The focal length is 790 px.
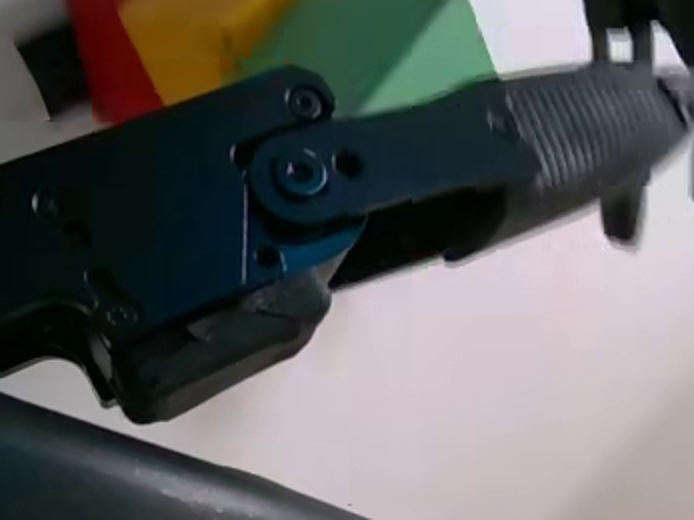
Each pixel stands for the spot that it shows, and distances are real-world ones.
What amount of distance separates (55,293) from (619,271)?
0.614m

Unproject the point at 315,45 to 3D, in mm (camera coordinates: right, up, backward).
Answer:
(-8, 52, -198)

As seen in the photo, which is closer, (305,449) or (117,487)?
(117,487)

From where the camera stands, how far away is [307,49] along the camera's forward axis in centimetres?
19.8

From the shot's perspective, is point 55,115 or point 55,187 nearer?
point 55,187

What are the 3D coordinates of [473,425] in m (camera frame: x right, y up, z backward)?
(0.092, -0.120, -0.562)

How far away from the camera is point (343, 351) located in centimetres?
43.5

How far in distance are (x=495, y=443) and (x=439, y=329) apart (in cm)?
15.5

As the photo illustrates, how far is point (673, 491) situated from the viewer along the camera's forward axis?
76.7cm

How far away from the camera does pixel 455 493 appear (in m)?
0.580

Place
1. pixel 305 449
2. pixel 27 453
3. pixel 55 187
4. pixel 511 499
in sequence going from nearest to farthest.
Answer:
pixel 27 453 < pixel 55 187 < pixel 305 449 < pixel 511 499

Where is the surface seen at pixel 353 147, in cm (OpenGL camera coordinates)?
(0.1, 1.3, -9.3)

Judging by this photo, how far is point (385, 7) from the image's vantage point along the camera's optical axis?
19.1 centimetres

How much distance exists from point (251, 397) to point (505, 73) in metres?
0.226

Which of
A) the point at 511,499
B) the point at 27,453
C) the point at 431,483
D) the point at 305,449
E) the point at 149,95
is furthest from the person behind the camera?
the point at 511,499

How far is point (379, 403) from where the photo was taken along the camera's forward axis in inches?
18.69

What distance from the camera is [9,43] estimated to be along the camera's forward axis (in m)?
0.263

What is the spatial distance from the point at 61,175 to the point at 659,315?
2.397 ft

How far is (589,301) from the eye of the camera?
0.620m

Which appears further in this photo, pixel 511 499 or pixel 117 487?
pixel 511 499

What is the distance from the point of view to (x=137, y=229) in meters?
0.082

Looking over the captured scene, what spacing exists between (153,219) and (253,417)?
333 millimetres

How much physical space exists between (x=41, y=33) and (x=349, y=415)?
272 millimetres
